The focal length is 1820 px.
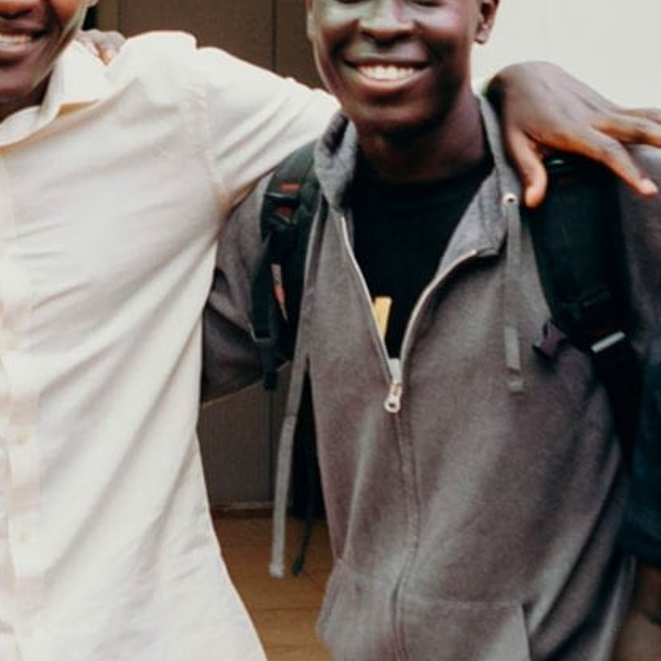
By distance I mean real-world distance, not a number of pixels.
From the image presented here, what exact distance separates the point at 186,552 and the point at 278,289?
40 centimetres

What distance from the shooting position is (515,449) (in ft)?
7.92

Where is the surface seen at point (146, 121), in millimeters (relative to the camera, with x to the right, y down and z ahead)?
(-273, -311, 2686)

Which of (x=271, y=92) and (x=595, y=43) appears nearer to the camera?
(x=271, y=92)

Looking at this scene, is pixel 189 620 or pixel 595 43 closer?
pixel 189 620

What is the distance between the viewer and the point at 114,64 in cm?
270

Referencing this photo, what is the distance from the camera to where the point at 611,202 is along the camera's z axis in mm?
2449

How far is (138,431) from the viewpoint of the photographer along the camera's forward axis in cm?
260

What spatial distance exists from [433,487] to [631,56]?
7.46 feet

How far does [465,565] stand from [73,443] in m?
0.58

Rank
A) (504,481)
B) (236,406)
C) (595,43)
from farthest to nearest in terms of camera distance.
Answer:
(236,406), (595,43), (504,481)

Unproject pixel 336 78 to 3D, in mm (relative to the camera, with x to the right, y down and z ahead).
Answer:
(9, -348, 2503)

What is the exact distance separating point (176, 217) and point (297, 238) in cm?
20

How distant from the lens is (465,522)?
2412 mm

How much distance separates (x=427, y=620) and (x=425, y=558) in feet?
0.26

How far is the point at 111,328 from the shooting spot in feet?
8.55

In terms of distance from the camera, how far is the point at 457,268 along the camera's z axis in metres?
2.43

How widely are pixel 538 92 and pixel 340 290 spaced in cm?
39

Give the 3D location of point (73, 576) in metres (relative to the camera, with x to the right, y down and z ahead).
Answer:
(-0.36, 0.34, 2.54)

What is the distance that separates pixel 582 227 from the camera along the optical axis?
2.40 meters

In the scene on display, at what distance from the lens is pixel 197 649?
263 centimetres

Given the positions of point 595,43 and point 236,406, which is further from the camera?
point 236,406

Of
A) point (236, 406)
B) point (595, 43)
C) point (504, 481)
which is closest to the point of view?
point (504, 481)
